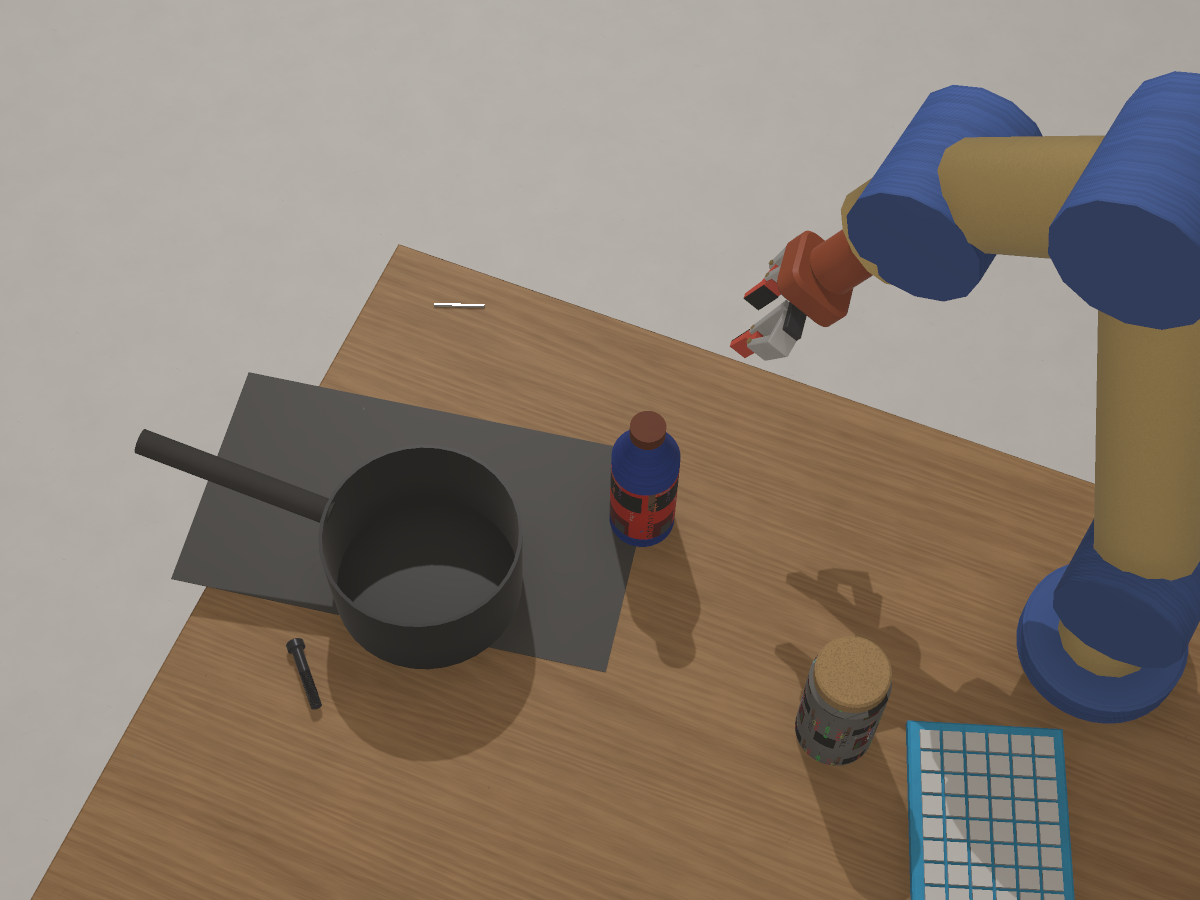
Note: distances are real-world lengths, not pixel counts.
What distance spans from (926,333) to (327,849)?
135.7 cm

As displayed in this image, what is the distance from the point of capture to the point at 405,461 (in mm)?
1600

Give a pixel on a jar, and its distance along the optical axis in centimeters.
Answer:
(843, 700), 143.7 centimeters

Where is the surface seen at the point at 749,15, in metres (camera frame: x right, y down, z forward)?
(0.231, -0.671, 2.863)

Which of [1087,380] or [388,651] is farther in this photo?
[1087,380]

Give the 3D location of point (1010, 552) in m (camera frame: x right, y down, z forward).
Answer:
(0.365, 0.091, 1.649)

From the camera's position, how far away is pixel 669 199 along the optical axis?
2689 millimetres

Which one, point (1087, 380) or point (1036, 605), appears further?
point (1087, 380)

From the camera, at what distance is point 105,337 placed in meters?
2.561

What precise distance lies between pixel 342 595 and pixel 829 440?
478 millimetres

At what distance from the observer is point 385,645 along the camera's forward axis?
1.554 metres

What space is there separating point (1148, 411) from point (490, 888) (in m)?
0.645

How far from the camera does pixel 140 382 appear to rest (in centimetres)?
252.7

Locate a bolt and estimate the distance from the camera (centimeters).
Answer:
(304,671), 157.2 centimeters

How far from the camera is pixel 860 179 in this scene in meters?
2.711

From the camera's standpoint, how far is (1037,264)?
2640 millimetres

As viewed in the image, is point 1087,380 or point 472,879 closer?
point 472,879

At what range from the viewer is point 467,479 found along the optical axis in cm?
161.5

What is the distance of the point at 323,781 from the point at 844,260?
0.604 meters
